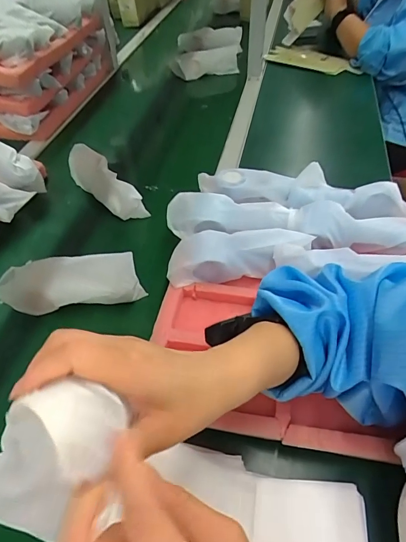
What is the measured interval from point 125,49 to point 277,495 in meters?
1.57

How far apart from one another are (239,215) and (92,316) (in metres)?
0.28

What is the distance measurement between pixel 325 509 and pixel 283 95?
40.65 inches

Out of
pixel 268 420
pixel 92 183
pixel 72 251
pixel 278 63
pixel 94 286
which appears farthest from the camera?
pixel 278 63

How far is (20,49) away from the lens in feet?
2.32

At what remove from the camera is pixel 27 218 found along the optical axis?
0.68m

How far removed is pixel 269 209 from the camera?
53.7cm

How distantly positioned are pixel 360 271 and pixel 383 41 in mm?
901

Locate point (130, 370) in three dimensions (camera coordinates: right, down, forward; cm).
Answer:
(-4.4, 6.0, 22.3)

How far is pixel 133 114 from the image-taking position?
4.634 ft

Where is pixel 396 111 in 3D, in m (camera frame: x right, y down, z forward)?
(0.622, -0.512, 1.179)

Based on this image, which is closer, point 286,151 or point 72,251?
point 72,251

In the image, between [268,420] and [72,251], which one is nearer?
[268,420]

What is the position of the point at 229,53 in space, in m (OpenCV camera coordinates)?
(0.078, -0.649, 1.101)

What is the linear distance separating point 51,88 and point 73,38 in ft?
0.53

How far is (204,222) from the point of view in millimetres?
536

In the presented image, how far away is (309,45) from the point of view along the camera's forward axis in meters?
1.29

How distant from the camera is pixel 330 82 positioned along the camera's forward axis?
3.616 feet

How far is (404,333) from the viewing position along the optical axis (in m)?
0.28

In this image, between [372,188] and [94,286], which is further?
[372,188]

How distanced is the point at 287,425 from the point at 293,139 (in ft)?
3.25

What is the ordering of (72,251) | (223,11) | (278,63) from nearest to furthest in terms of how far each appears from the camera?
(72,251), (278,63), (223,11)

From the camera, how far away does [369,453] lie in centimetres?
36.7
